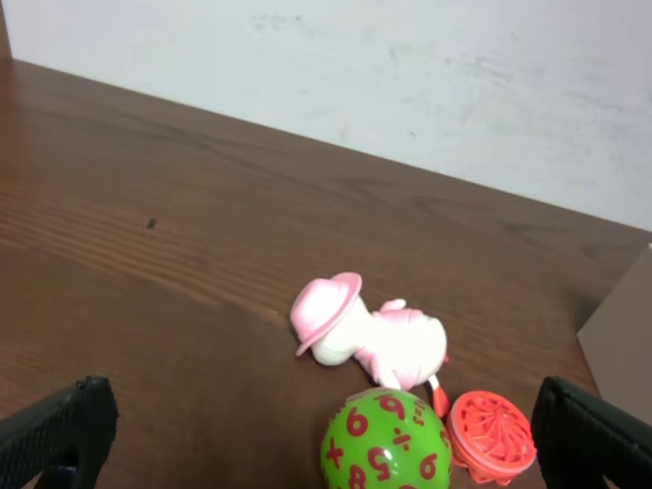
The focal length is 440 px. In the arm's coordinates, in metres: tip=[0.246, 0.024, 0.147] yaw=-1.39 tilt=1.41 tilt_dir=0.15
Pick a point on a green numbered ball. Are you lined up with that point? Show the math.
Green numbered ball: pixel (385, 450)
Going straight down, the gripper lands: below the image
Gap right in the image ≈ 0.054 m
Gap up in the image ≈ 0.050 m
Image right, in the arm's axes = (cos(yaw), sin(yaw)) = (cos(-1.39), sin(-1.39)) = (0.180, -0.984)
Image up, in the arm's axes = (-sin(yaw), cos(yaw)) = (0.984, 0.180)
Move = gap right * image right + gap up * image up = 0.054 * (0.180, -0.984) + 0.050 * (0.984, 0.180) = (0.059, -0.044) m
Goal = tip + move = (0.246, 0.024) + (0.059, -0.044) = (0.305, -0.020) m
Distance to move = sqrt(0.059^2 + (-0.044)^2) = 0.074 m
Lined up (within 0.02 m)? 0.074 >= 0.02, so no
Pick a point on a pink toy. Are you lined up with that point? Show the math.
Pink toy: pixel (393, 338)
Going straight down, the gripper lands: below the image
Gap right in the image ≈ 0.078 m
Gap up in the image ≈ 0.140 m
Image right, in the arm's axes = (cos(yaw), sin(yaw)) = (cos(-1.39), sin(-1.39)) = (0.180, -0.984)
Image up, in the arm's axes = (-sin(yaw), cos(yaw)) = (0.984, 0.180)
Move = gap right * image right + gap up * image up = 0.078 * (0.180, -0.984) + 0.140 * (0.984, 0.180) = (0.152, -0.052) m
Goal = tip + move = (0.246, 0.024) + (0.152, -0.052) = (0.398, -0.028) m
Distance to move = sqrt(0.152^2 + (-0.052)^2) = 0.161 m
Lined up (within 0.02 m)? 0.161 >= 0.02, so no
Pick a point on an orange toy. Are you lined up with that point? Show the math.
Orange toy: pixel (486, 425)
Going straight down, the gripper lands: below the image
Gap right in the image ≈ 0.136 m
Gap up in the image ≈ 0.096 m
Image right, in the arm's axes = (cos(yaw), sin(yaw)) = (cos(-1.39), sin(-1.39)) = (0.180, -0.984)
Image up, in the arm's axes = (-sin(yaw), cos(yaw)) = (0.984, 0.180)
Move = gap right * image right + gap up * image up = 0.136 * (0.180, -0.984) + 0.096 * (0.984, 0.180) = (0.119, -0.117) m
Goal = tip + move = (0.246, 0.024) + (0.119, -0.117) = (0.365, -0.093) m
Distance to move = sqrt(0.119^2 + (-0.117)^2) = 0.167 m
Lined up (within 0.02 m)? 0.167 >= 0.02, so no
